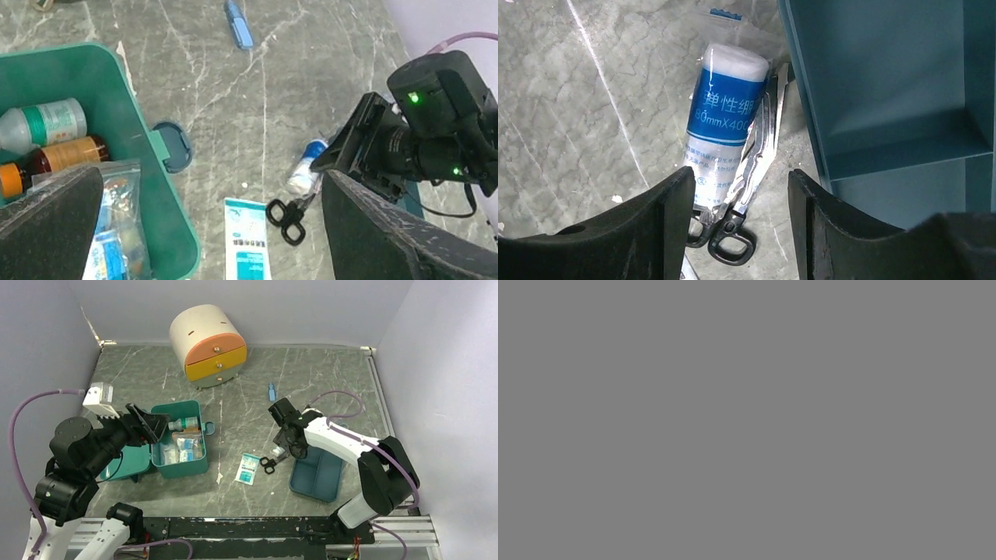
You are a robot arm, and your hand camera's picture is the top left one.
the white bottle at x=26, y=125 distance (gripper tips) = 31.9 centimeters
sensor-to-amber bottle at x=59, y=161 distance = 40.7 centimeters
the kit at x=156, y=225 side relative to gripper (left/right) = Left
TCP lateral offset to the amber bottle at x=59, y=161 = 15.9 centimeters to the left
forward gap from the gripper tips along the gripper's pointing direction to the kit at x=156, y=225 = 10.7 centimeters
